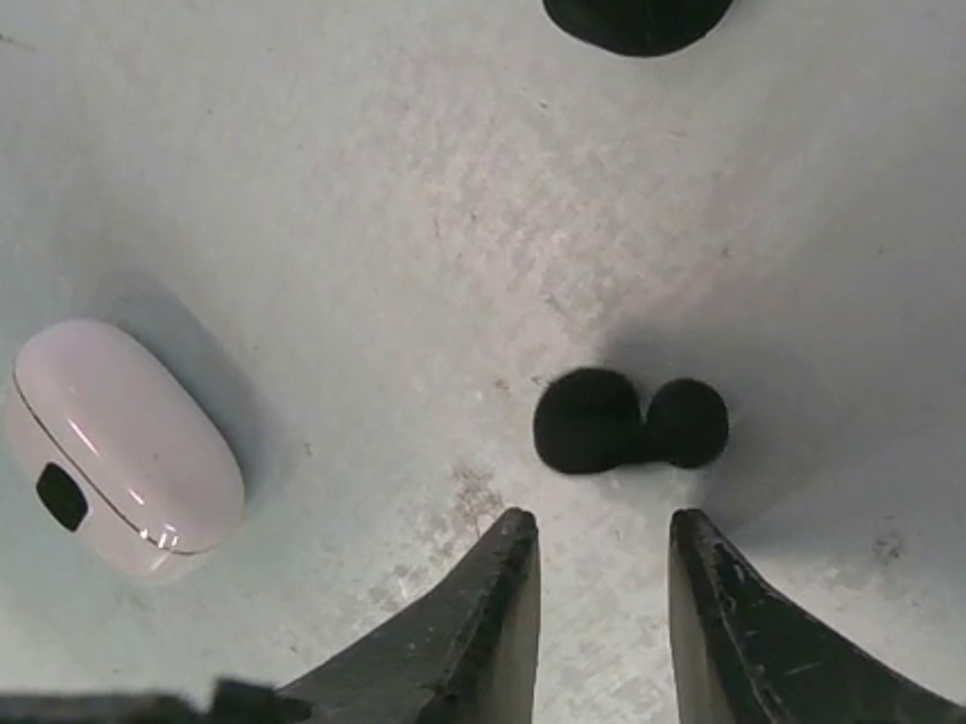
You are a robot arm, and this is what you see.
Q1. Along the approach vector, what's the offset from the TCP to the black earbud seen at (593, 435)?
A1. 0.2 in.

